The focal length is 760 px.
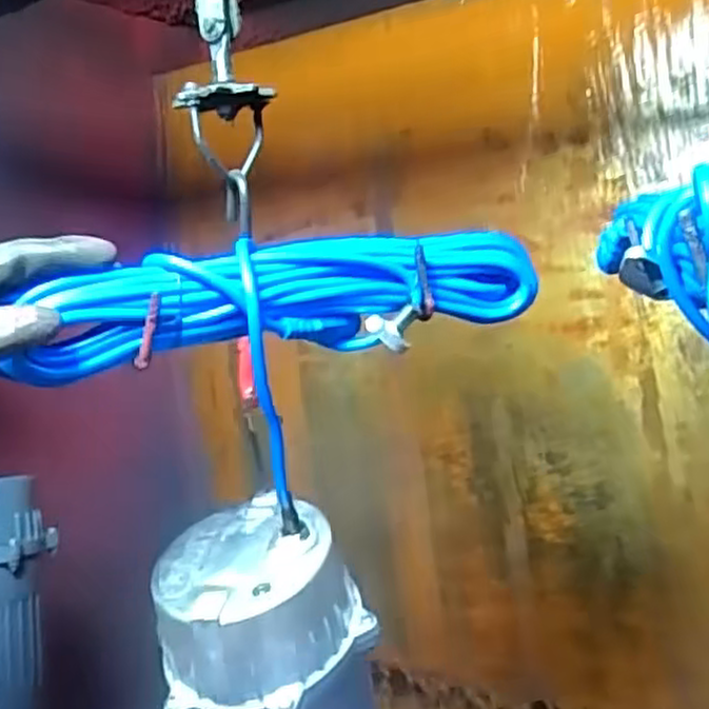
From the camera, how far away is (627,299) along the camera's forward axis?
1.165 meters

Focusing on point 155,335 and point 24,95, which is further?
point 24,95

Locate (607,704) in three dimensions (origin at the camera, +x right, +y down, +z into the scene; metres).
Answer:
(0.415, 0.561, 1.361)

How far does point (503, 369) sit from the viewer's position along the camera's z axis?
1.306m

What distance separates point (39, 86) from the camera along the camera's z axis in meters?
1.530

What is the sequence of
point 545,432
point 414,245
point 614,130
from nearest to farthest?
point 414,245 < point 614,130 < point 545,432

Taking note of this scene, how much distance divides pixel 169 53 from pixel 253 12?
20.9 cm

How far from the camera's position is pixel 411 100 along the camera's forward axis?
1.294m

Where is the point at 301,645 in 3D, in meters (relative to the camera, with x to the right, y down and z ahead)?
(-0.036, 0.192, 0.555)

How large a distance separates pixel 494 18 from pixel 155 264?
95.7 cm

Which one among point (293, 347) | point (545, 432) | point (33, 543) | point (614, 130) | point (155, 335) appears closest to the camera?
point (155, 335)

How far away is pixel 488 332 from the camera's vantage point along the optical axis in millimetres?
1312

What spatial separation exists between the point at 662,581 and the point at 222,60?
1057 millimetres

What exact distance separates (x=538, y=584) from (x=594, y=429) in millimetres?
305

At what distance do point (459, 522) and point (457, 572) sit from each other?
93 mm

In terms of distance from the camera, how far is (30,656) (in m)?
0.810

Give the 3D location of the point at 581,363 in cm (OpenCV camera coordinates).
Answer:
(36.1, 0.9, 123.4)

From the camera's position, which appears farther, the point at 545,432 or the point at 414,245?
the point at 545,432

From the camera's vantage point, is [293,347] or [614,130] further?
[293,347]

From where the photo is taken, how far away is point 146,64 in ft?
5.192

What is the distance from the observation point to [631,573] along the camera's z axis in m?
1.269

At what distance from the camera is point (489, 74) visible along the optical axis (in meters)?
1.229

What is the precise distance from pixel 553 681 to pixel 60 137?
4.635 feet
